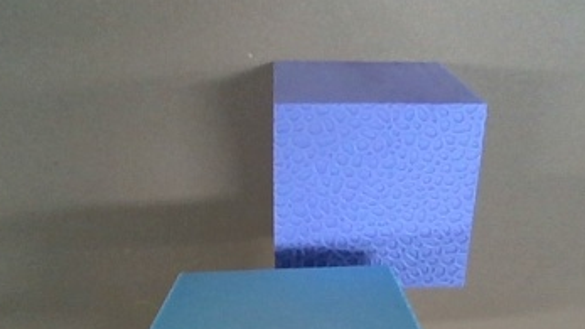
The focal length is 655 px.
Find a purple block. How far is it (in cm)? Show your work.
Position in the image: (378, 169)
Edges: (272, 173), (479, 176)
Apparent span = √((479 - 272)² + (176 - 173)²) = 207 px
Physical span ≈ 6.0 cm
Distance from the camera = focal length × physical span / apparent span = 655 × 6.0 / 207 = 19.0 cm
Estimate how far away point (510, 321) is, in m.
0.294
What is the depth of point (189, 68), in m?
0.236
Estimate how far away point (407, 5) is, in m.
0.231
